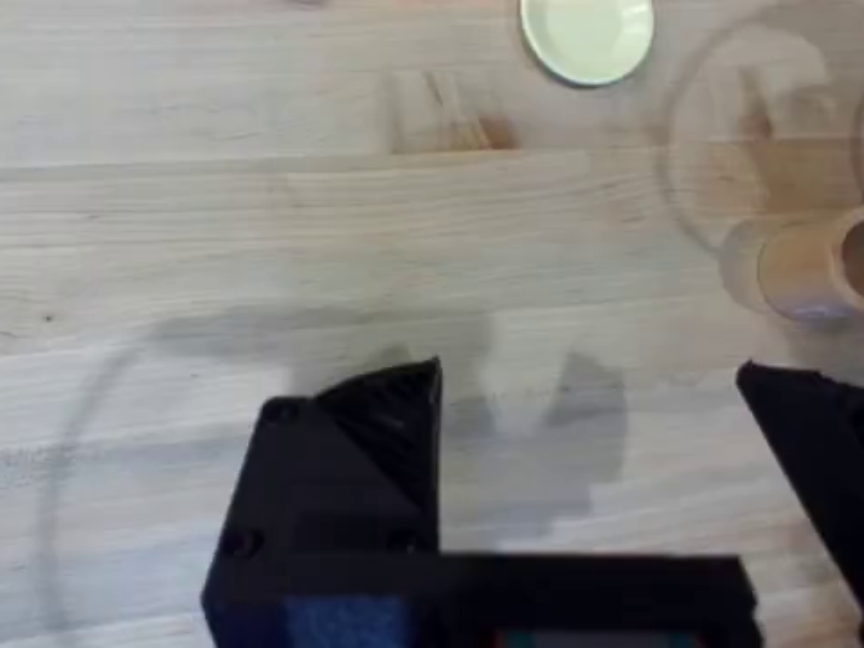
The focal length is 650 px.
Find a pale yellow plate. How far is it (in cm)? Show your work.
Pixel: (587, 35)
Endpoints: (528, 43), (650, 43)
Size in the image = 650 - 528 = 122 px
Real size ≈ 7.3 cm
Depth = focal length × real size / size in the image = 650 × 7.3 / 122 = 38.9 cm
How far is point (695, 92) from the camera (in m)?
0.395
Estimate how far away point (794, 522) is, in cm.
39.9
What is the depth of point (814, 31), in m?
0.413
